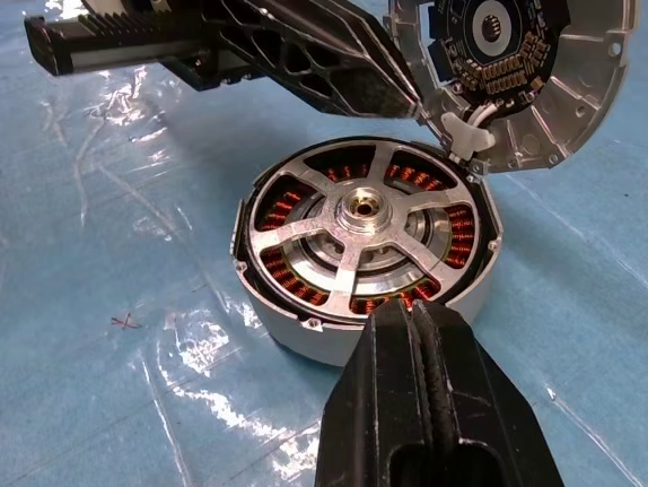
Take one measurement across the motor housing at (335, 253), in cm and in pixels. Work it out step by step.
Real size ≈ 8.7 cm
Endpoints: (243, 285), (491, 199)
Apparent size = √((491 - 243)² + (285 - 199)²) = 262 px
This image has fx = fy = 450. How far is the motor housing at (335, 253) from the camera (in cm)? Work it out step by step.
Depth = focal length · real size / apparent size = 450 · 8.7 / 262 = 14.9 cm
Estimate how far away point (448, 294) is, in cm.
13.6
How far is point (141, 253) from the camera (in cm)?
21.5
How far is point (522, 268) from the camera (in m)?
0.192
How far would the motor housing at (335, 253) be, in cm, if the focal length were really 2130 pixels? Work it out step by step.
Depth = focal length · real size / apparent size = 2130 · 8.7 / 262 = 70.7 cm
